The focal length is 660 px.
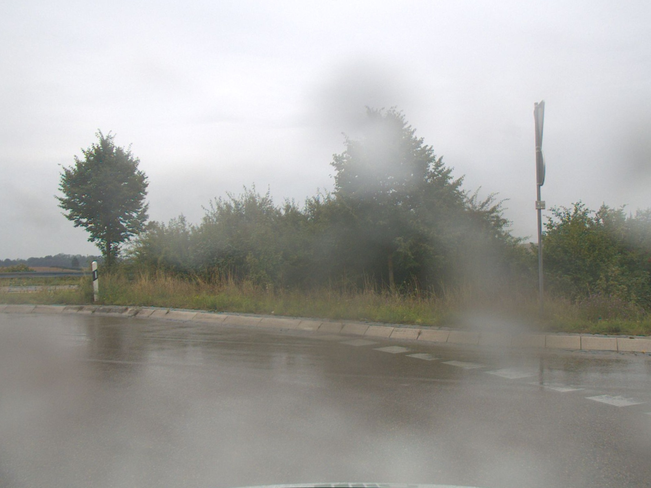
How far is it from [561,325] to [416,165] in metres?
8.55

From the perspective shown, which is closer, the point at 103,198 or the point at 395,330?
the point at 395,330

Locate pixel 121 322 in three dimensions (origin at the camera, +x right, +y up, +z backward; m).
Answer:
(-5.35, -1.95, -17.27)

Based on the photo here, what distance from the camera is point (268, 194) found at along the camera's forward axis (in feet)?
85.0

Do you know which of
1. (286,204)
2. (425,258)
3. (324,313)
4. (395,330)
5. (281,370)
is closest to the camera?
(281,370)

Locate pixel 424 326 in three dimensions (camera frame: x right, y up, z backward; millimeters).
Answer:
(1696, -1356, -11286)

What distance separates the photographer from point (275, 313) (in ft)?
45.2

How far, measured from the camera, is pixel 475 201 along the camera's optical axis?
76.0 ft

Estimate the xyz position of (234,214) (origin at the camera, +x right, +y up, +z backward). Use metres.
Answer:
(-3.48, 1.08, -25.15)

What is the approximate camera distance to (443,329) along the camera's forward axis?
11.0 meters

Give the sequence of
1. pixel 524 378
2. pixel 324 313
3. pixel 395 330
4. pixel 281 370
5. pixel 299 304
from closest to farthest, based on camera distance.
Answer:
1. pixel 524 378
2. pixel 281 370
3. pixel 395 330
4. pixel 324 313
5. pixel 299 304

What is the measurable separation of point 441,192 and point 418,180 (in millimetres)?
736

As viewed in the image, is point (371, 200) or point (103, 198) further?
point (103, 198)

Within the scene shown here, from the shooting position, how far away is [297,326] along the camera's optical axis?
12.4 m

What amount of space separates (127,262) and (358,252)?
30.7ft

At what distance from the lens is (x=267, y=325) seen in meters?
12.8

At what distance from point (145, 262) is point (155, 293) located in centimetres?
534

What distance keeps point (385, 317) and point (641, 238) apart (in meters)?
15.2

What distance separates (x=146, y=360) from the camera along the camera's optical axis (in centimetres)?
892

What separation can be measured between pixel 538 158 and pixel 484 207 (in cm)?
1161

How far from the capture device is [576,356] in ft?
31.9

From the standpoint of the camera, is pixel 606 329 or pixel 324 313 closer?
pixel 606 329

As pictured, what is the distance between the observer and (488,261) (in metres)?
20.4
